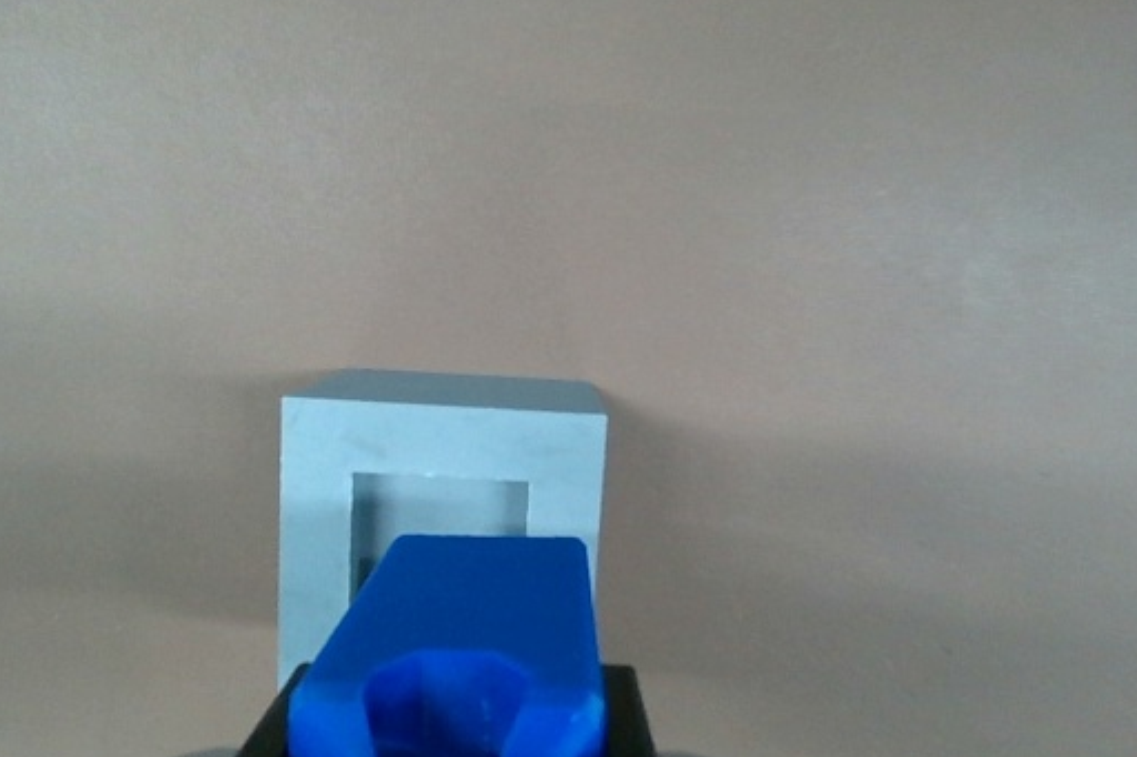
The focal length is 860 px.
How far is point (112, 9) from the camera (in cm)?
29.7
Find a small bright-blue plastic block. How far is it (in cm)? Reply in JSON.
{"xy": [447, 707], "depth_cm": 13.9}
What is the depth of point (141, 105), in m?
0.302
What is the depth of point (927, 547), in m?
0.327
